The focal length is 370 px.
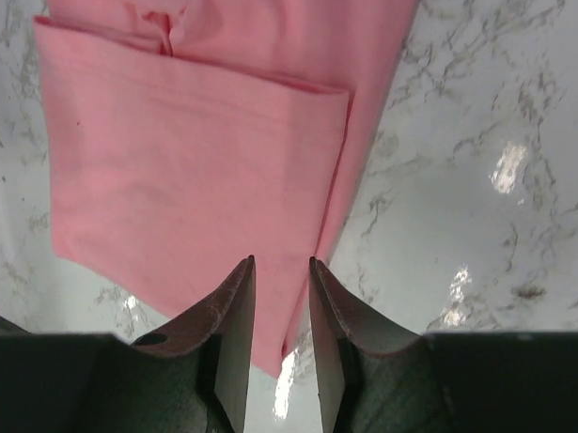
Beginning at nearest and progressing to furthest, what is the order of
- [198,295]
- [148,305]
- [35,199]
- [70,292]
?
[198,295] < [148,305] < [35,199] < [70,292]

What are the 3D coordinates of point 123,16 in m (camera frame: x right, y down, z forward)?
(-0.094, -0.114, 0.207)

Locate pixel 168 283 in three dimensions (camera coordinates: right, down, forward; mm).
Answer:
(-88, 49, 267)

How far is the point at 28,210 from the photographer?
324 millimetres

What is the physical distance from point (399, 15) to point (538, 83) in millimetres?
61

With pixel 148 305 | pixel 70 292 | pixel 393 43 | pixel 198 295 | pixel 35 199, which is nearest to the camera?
pixel 393 43

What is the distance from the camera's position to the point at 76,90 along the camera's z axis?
23.5 cm

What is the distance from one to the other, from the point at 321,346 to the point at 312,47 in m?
0.14

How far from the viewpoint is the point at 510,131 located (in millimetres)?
153

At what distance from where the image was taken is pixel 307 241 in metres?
0.20

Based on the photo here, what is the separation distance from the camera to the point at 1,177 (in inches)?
12.79

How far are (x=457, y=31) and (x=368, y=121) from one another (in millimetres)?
50

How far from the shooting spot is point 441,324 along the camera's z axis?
7.64 inches

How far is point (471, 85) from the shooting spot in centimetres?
15.4

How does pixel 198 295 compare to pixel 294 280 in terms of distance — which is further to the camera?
pixel 198 295

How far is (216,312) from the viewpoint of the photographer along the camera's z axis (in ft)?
0.30

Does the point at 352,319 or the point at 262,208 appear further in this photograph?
the point at 262,208

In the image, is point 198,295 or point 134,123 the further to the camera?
point 198,295

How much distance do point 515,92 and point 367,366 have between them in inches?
5.86

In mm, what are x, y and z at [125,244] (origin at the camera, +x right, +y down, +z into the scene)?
(-124, 21, 276)

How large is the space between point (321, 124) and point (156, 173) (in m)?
0.12

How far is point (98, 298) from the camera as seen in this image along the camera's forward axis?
322mm
